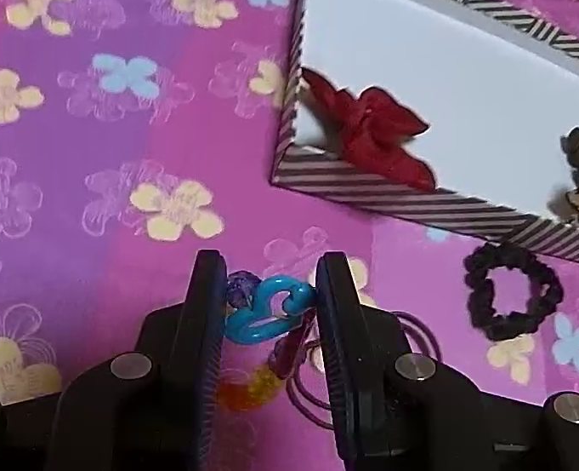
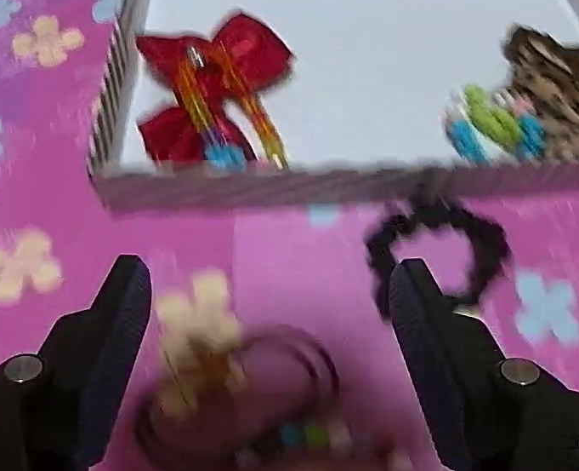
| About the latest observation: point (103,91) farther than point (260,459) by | 1.4 inches |
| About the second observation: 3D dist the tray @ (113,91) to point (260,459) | 7.2 inches |
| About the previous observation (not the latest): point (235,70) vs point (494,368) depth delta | 1.6 inches |
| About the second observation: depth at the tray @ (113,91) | 9.6 inches |
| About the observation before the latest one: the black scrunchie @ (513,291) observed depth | 11.7 inches |
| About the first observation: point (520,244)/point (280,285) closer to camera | Point (280,285) |
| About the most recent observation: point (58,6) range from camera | 12.6 inches |
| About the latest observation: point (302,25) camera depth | 12.2 inches |
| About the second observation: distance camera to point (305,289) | 9.0 inches |
